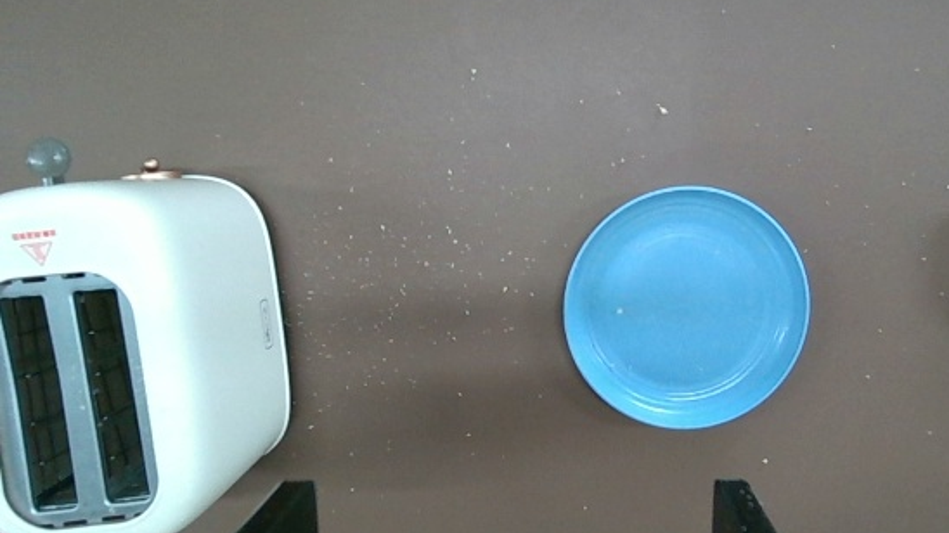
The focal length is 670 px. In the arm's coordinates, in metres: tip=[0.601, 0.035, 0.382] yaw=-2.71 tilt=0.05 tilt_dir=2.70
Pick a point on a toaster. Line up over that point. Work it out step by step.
Toaster: pixel (144, 362)
Going straight down, the gripper lands at: (534, 259)
Offset right in the image ≈ -0.223 m
Offset up in the image ≈ -0.030 m
Image right, in the arm's axes = (cos(yaw), sin(yaw)) = (cos(-2.71), sin(-2.71)) = (-0.908, -0.418)
Image up, in the arm's axes = (-sin(yaw), cos(yaw)) = (0.418, -0.908)
Move = offset right × image right + offset up × image up = -0.223 × (-0.908, -0.418) + (-0.030) × (0.418, -0.908) = (0.190, 0.120) m
Goal = tip + move = (0.601, 0.035) + (0.190, 0.120) = (0.791, 0.155) m
Distance to move = √(0.190² + 0.120²) = 0.225 m
Lined up to begin with (within 0.02 m)? 0.225 ≥ 0.02, so no
